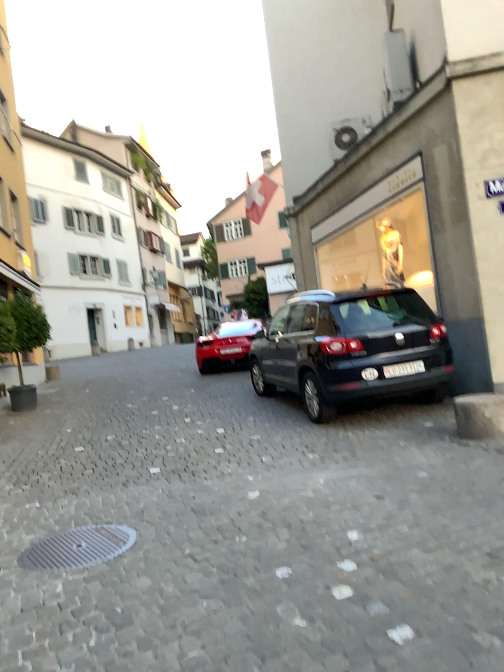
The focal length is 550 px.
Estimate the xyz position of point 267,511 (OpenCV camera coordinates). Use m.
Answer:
(0.12, 1.30, 3.90)

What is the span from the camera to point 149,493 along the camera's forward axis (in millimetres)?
4531

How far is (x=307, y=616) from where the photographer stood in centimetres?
250

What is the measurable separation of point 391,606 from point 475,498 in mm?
1724

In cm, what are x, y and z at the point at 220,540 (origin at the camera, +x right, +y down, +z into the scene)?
(-19, 132, 343)

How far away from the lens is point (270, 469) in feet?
16.4

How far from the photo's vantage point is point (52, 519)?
162 inches

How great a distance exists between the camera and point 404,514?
12.2 ft

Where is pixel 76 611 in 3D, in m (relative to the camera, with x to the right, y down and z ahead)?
(-0.86, 1.39, 2.70)

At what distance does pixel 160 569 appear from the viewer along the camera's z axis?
309 centimetres

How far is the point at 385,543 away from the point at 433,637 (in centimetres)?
97

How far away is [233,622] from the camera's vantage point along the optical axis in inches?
98.4

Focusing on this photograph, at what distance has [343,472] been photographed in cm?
480

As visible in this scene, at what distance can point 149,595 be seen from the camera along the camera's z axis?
2.81m
